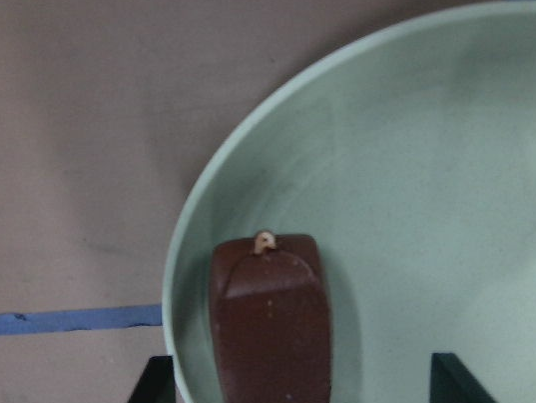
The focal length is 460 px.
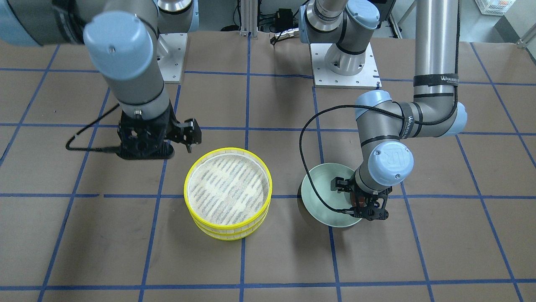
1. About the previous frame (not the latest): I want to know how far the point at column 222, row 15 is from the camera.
About 140 millimetres
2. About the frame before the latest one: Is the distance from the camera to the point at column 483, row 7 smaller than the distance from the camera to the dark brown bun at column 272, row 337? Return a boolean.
True
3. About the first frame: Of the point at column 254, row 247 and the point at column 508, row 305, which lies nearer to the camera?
The point at column 254, row 247
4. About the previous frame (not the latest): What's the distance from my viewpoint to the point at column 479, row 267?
About 160 millimetres
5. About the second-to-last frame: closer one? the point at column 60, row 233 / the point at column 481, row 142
The point at column 481, row 142
